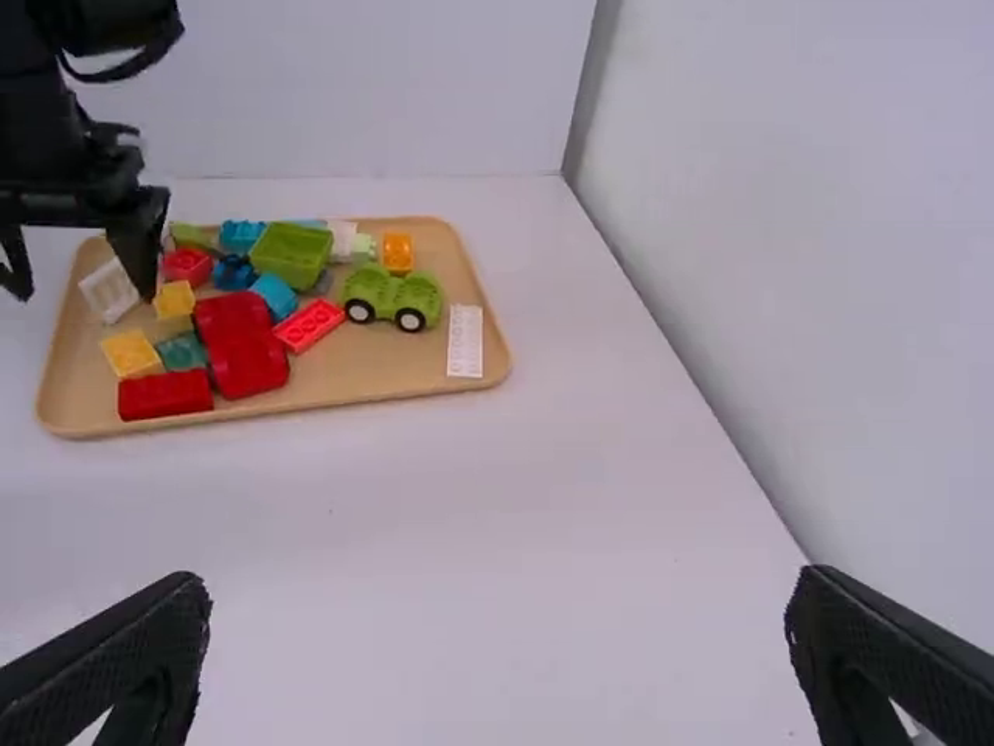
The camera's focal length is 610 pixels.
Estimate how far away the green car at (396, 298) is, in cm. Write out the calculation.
True span ≈ 9.2 cm
Edge pixels: (344, 290), (442, 306)
Span in pixels = √((442 − 344)² + (306 − 290)²) = 99 px
Distance from the camera = focal length × true span / span in pixels = 610 × 9.2 / 99 = 56.7 cm
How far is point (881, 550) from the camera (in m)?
0.436
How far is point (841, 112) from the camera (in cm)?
43.7
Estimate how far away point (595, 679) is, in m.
0.383
